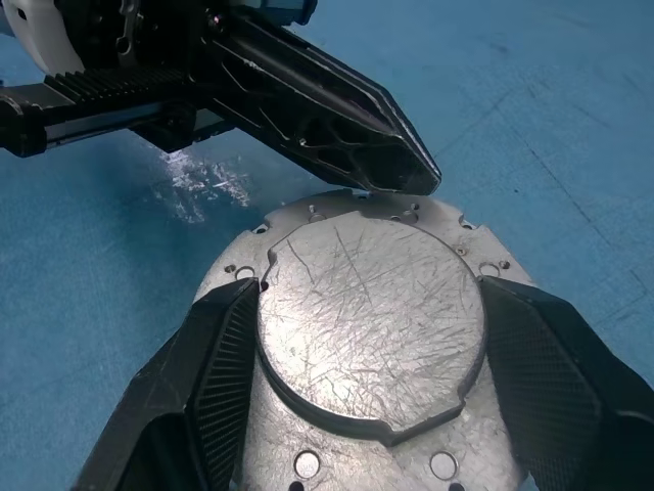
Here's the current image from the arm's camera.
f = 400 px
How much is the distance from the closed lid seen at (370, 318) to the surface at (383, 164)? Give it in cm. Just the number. 4.3
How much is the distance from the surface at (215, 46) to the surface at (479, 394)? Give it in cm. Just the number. 10.6
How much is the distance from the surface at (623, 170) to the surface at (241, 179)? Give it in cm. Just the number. 17.9
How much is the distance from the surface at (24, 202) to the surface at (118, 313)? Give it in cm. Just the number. 8.0
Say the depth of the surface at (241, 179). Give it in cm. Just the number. 18.5
